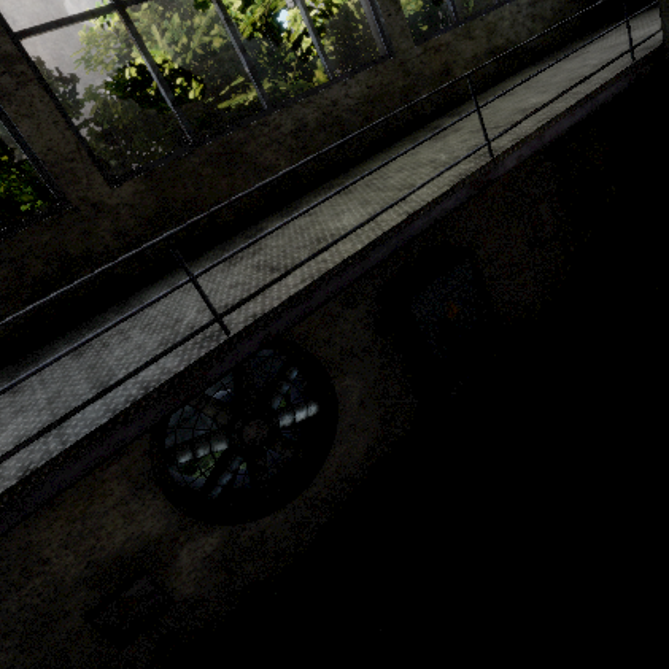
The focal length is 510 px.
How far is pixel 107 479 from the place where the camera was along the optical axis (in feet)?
17.7

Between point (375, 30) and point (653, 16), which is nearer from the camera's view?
point (375, 30)

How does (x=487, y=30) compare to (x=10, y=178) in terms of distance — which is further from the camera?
(x=10, y=178)

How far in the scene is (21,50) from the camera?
14.8 feet

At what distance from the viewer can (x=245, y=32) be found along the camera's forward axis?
9874 millimetres

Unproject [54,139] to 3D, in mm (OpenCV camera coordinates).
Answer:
(-2347, -1690, 4673)

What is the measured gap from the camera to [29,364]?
4560 mm

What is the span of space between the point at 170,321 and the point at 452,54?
537 centimetres

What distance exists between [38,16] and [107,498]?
233 ft

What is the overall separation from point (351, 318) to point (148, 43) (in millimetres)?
7571

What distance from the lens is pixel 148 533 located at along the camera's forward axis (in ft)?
18.7

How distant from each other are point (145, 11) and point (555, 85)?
30.8ft

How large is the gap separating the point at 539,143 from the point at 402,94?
257 cm

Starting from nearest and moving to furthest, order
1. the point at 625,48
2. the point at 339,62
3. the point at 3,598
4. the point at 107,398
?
the point at 107,398 → the point at 3,598 → the point at 625,48 → the point at 339,62

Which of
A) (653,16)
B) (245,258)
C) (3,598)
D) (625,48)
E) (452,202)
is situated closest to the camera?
(452,202)

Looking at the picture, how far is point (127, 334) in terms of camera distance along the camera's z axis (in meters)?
4.09

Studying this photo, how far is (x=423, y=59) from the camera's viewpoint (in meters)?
6.41

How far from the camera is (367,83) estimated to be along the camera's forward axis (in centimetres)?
607

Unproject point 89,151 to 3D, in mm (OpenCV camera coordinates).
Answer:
(-2157, -1663, 4876)

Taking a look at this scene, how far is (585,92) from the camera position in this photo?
14.8 ft

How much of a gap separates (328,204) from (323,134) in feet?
4.44

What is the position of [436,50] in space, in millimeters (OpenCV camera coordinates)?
(1369, -3775, 6482)

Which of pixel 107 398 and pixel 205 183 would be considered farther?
pixel 205 183
